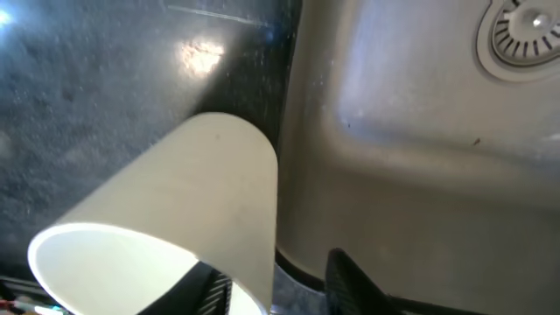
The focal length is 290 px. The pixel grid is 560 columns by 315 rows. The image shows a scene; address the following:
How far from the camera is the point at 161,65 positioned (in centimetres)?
13.1

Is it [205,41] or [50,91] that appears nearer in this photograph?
[205,41]

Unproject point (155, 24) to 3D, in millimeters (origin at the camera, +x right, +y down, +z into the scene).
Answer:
(-52, -57, 120)

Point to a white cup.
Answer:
[188,211]

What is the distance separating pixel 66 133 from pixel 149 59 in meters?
0.080

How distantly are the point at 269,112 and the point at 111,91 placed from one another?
80 mm

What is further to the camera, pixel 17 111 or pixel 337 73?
pixel 17 111

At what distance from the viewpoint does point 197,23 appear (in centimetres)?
11.8

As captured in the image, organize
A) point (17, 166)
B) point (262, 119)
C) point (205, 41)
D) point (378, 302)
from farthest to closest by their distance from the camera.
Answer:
point (17, 166) → point (262, 119) → point (205, 41) → point (378, 302)

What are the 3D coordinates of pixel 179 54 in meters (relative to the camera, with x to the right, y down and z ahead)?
(-0.044, -0.047, 0.127)

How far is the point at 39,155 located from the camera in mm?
180

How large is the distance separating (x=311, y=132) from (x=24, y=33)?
5.60 inches

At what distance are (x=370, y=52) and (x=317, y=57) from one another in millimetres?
23

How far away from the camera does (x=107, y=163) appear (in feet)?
0.578

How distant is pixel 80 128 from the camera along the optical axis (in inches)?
6.36

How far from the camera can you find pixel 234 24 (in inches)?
4.66

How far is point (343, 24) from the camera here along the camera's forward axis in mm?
117

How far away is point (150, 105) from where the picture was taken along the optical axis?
14.4 cm
